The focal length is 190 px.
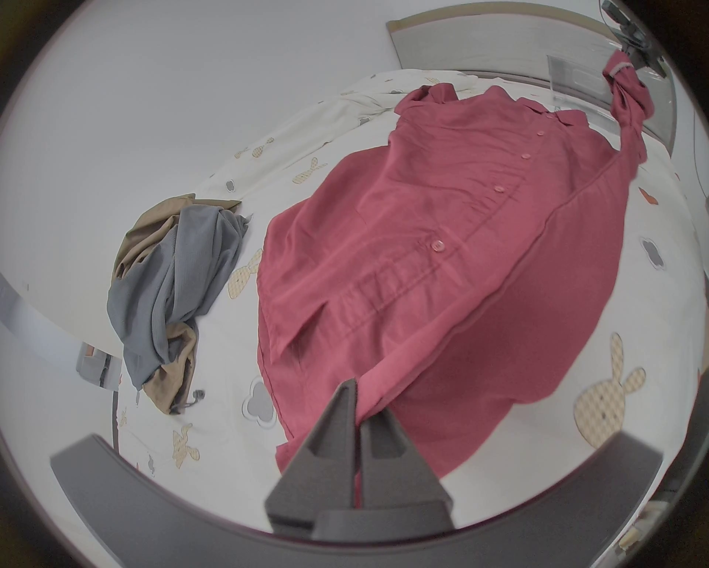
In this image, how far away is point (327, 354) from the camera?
13.7 cm

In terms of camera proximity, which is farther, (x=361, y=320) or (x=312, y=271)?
(x=312, y=271)

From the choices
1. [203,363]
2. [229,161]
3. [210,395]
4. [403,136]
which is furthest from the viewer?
[229,161]

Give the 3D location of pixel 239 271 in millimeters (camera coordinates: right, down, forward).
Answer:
(-179, -19, 269)

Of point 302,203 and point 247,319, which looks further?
point 302,203

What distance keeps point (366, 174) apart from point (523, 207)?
0.643ft

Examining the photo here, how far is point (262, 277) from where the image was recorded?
214mm

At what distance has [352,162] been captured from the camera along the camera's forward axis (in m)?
0.25

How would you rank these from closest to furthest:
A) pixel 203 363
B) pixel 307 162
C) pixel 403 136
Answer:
1. pixel 203 363
2. pixel 403 136
3. pixel 307 162

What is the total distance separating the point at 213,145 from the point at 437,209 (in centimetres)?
102.9

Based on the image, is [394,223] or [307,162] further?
[307,162]

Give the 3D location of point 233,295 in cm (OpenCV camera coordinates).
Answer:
(-17.1, 1.6, 24.4)

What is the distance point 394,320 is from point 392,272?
0.04 meters

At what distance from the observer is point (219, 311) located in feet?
0.78

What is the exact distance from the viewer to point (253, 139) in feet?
2.32

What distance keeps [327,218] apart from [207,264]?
7.70 inches

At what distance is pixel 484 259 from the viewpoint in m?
0.13

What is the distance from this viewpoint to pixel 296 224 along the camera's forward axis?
0.22 metres

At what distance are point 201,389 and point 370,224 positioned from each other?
0.921 feet

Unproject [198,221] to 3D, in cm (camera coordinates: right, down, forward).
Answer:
(-25.6, -10.3, 25.0)

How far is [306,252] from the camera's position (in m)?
0.21

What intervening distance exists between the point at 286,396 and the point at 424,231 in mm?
184

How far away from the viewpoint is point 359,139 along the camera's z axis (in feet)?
1.25
